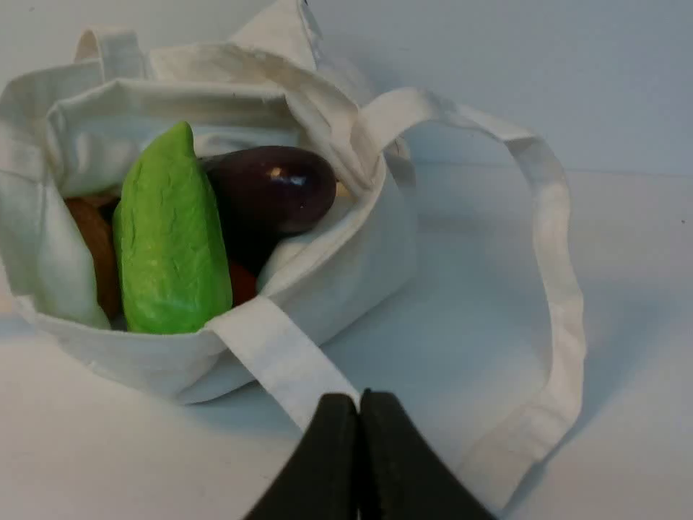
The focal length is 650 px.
Find the bag and give the pixel.

(331, 289)

Depth comparison between the strap handle @ (281, 357) and the surface at (685, 296): which is farther?

surface at (685, 296)

